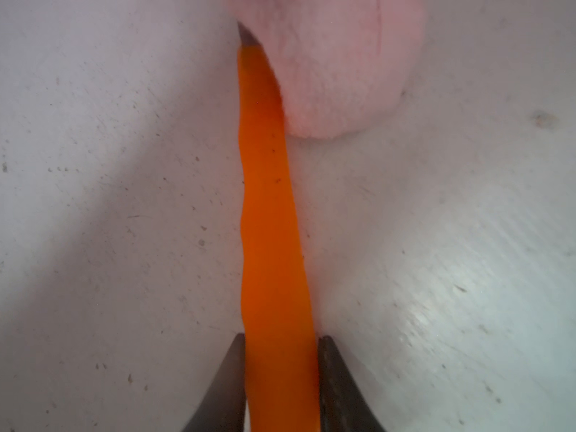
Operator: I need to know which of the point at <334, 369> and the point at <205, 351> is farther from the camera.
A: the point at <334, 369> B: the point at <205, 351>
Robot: B
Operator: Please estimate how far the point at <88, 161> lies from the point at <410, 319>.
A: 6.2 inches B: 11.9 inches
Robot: A
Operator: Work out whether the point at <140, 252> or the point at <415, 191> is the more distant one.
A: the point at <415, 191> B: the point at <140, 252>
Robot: B
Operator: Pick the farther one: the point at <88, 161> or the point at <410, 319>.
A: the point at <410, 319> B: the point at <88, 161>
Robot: B
